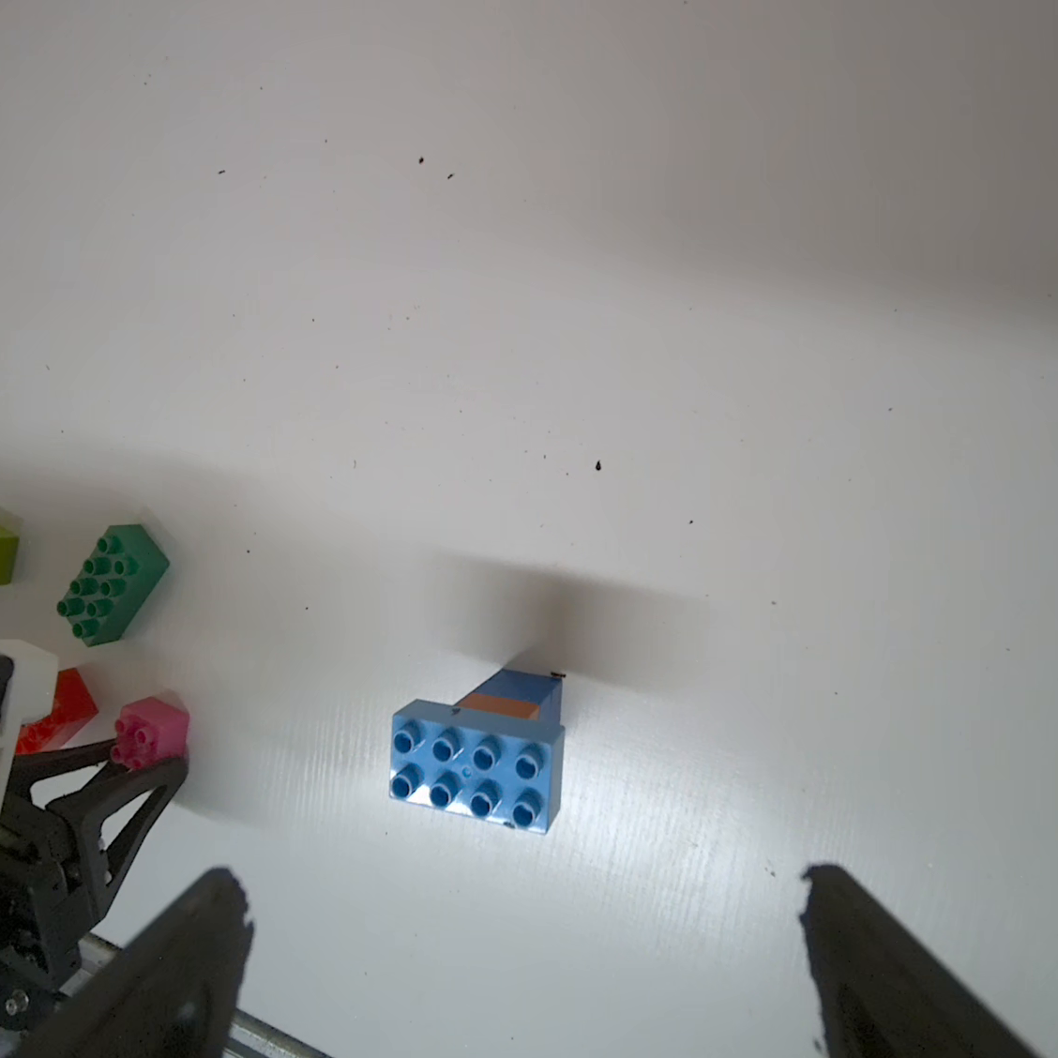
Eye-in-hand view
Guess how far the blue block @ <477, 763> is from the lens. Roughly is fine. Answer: about 23 cm
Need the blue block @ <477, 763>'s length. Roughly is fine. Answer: about 6 cm
